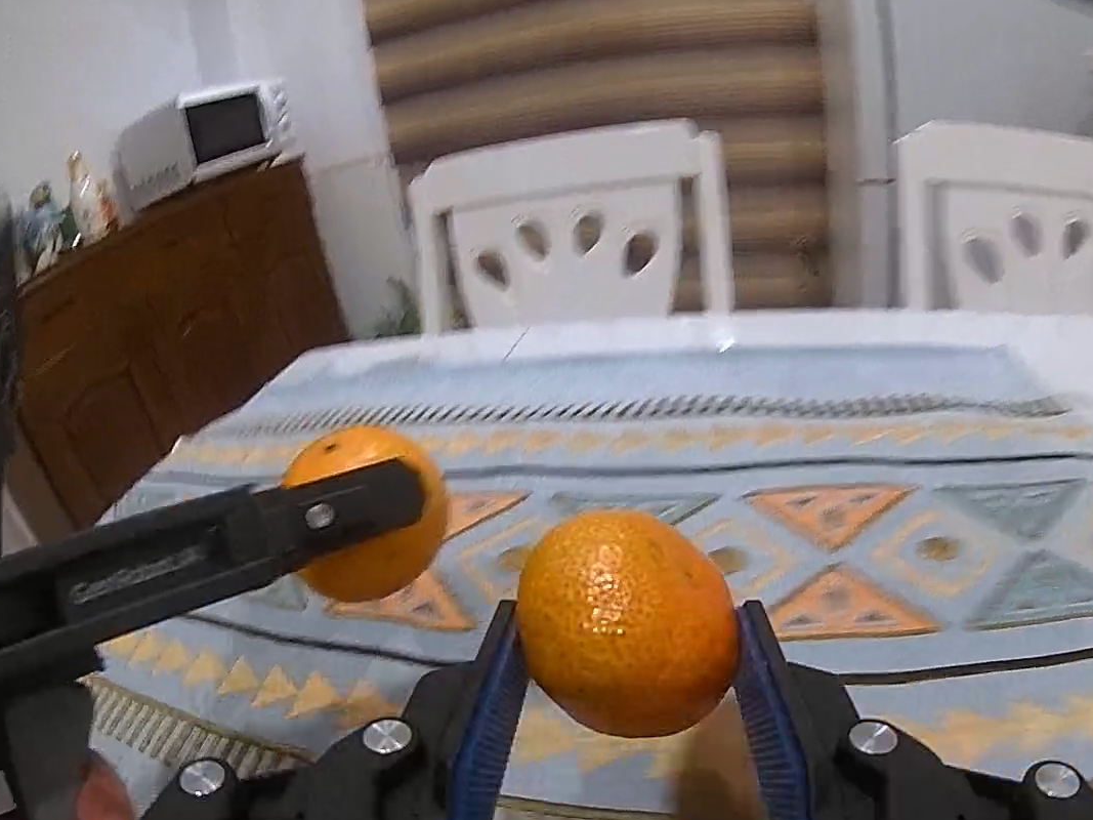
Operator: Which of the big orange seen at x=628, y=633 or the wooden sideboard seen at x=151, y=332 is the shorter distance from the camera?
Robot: big orange
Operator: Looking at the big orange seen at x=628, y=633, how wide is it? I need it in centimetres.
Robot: 3.8
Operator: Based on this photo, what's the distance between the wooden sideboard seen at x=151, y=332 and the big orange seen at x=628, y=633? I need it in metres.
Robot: 1.495
